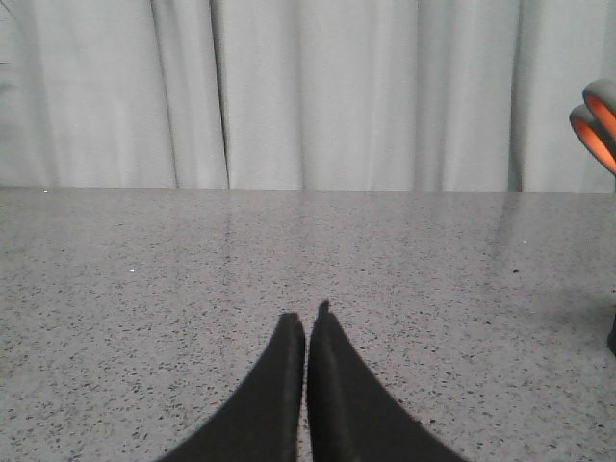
- Tell me how far it is between the surface at (x=587, y=278) and the surface at (x=297, y=424).
A) 20.6 cm
B) 82.2 cm
C) 41.2 cm
- C
- Which is at a greater distance from the camera, the surface at (x=484, y=381) or the surface at (x=530, y=57)?
A) the surface at (x=484, y=381)
B) the surface at (x=530, y=57)
- B
- At what distance from the camera does the surface at (x=587, y=278) appear?
A) 18.9 cm
B) 40.5 cm
C) 86.8 cm
D) 186.2 cm
- B
